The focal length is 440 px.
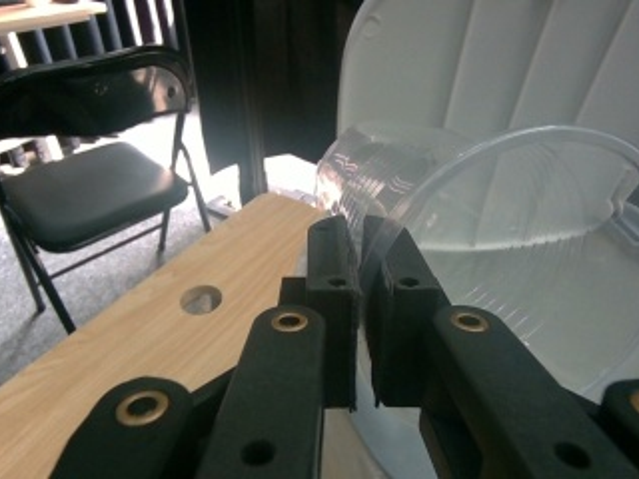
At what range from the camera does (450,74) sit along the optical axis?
186mm

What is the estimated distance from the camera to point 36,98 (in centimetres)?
73.0

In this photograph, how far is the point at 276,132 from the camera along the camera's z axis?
160.9cm

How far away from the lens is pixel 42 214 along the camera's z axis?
0.919 meters

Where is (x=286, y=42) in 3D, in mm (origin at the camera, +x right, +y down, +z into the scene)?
(-111, -658, 1446)

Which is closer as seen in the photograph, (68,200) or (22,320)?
(68,200)

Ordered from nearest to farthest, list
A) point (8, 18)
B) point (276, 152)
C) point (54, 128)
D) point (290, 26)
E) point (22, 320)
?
1. point (54, 128)
2. point (8, 18)
3. point (22, 320)
4. point (290, 26)
5. point (276, 152)

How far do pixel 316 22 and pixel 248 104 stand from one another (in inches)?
13.28

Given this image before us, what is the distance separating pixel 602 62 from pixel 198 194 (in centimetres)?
103.5

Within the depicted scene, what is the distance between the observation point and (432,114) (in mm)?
198

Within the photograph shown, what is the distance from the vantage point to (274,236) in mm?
619

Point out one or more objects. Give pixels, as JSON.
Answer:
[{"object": "clear plastic cup", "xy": [498, 248]}]

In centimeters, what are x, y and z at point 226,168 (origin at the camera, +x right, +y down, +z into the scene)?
(-34.8, -26.5, 161.9)

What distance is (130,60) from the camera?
2.560ft

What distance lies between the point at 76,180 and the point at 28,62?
44.85 inches

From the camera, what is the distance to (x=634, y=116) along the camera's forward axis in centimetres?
20.8

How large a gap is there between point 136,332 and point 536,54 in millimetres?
454

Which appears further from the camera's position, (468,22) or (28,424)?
(28,424)
